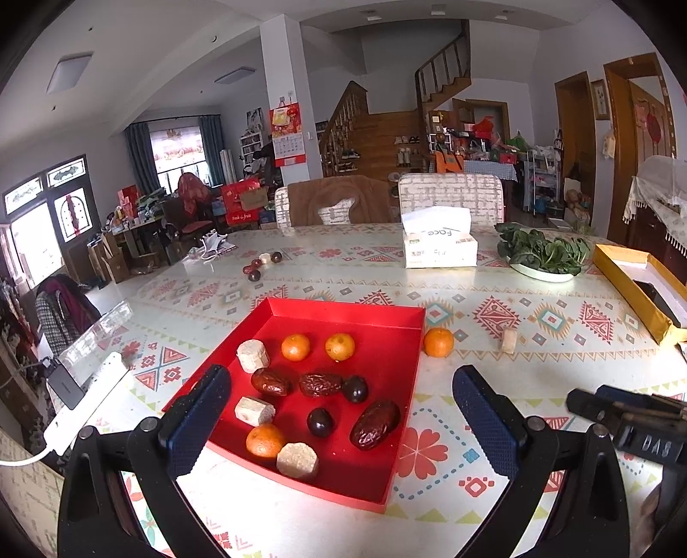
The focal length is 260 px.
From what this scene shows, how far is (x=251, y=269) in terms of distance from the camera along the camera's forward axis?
565 mm

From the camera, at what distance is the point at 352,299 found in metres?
0.423

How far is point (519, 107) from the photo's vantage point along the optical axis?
3045 mm

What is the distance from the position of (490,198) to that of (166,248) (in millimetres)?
3764

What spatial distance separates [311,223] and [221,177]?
670.3 cm

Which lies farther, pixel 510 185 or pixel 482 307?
pixel 510 185

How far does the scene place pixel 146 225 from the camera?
308.6cm

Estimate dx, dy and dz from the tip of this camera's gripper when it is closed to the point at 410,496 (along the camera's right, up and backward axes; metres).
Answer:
(0.054, -0.128, -0.025)

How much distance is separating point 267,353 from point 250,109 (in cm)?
735.6

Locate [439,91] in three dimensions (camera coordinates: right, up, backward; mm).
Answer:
(1729, 3554, -3527)

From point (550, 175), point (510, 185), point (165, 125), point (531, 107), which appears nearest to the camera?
point (510, 185)

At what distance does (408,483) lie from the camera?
6.56 inches

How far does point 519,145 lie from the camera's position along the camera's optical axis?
10.733 feet

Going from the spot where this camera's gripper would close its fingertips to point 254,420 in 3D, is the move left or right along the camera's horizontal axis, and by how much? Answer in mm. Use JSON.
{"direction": "left", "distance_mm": 82}

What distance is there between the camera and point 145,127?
3660 millimetres

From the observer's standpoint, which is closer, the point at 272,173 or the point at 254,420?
the point at 254,420

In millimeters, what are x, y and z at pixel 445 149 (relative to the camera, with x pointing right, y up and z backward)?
(1074, 1474, -2347)

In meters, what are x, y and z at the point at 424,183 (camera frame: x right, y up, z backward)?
(0.300, 0.393, -0.890)

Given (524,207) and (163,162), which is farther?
(163,162)

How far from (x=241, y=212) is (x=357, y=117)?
295.8cm

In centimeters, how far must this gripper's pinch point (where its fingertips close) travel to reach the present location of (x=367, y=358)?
17.9

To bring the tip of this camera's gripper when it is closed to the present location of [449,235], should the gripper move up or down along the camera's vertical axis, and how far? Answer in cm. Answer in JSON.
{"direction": "up", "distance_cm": 13.5}

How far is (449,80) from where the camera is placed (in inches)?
132.35

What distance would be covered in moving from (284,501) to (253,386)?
0.128 metres

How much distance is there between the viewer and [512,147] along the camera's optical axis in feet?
6.939

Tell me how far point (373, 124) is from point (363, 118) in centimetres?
30.3

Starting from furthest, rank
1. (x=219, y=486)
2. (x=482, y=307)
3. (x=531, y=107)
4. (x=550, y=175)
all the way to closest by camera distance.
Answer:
(x=531, y=107) > (x=550, y=175) > (x=482, y=307) > (x=219, y=486)
